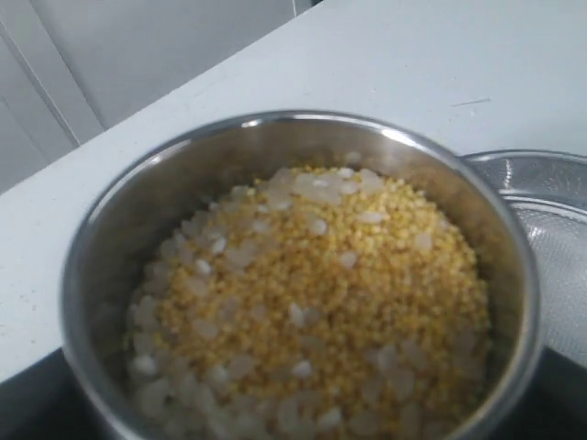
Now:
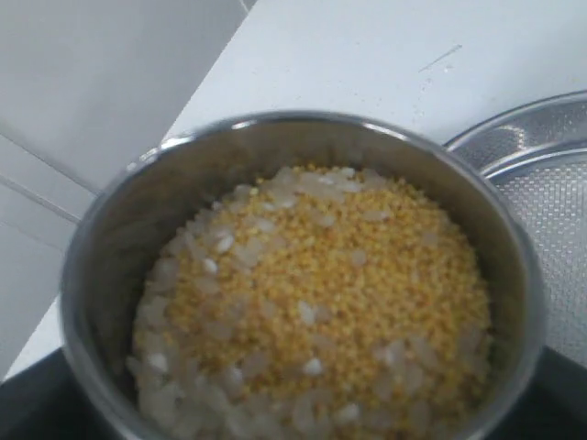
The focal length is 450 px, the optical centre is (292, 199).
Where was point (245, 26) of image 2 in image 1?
[309, 14]
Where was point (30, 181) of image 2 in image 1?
[36, 63]
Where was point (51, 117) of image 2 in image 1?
[84, 16]
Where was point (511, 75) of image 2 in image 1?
[518, 136]
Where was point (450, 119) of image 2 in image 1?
[461, 149]
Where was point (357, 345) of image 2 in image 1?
moved
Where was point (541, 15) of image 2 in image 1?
[556, 103]
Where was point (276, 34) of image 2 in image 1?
[335, 31]
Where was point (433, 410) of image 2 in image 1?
on the gripper
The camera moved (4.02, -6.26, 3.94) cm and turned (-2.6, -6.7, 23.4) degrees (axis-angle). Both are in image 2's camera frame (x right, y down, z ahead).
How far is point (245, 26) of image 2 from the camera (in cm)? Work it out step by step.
Match in image 1: (309, 14)
Lens distortion: small
With the camera's turn undone = (309, 14) rotated by (2.6, 6.7, -23.4) degrees = (280, -12)
Parallax in y = -12 − 26 = -38 px
Pixels from centre = -12 − 199 = -211 px
Depth = (focal length × move down − pixels from centre × move ahead) ÷ parallax = (450 × (-6.26) − (-211) × 3.94) ÷ (-38) = (-2817 − (-831.34)) ÷ (-38) = -1985.66 ÷ (-38) = 52.3 cm
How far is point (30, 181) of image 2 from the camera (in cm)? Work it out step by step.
Match in image 1: (36, 63)
Lens distortion: small
With the camera's turn undone = (36, 63) rotated by (2.6, 6.7, -23.4) degrees = (64, 148)
Parallax in x = 64 − 30 = 34 px
Pixels from centre = 64 − 292 = -228 px
Depth = (focal length × move right − pixels from centre × move ahead) ÷ parallax = (450 × 4.02 − (-228) × 3.94) ÷ 34 = (1809 − (-898.32)) ÷ 34 = 2707.32 ÷ 34 = 79.6 cm
